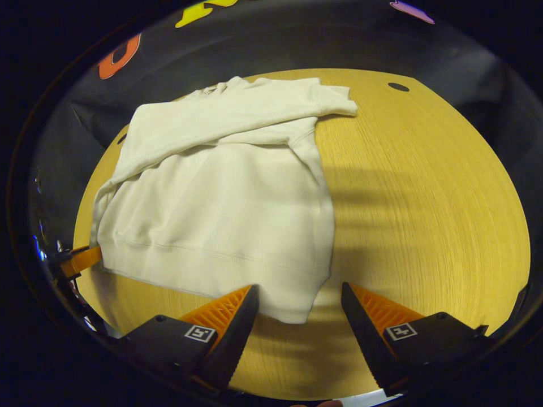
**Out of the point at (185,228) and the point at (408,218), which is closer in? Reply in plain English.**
the point at (408,218)

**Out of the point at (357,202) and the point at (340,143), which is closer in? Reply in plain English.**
the point at (357,202)

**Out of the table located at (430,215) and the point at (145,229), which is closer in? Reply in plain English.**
the table located at (430,215)

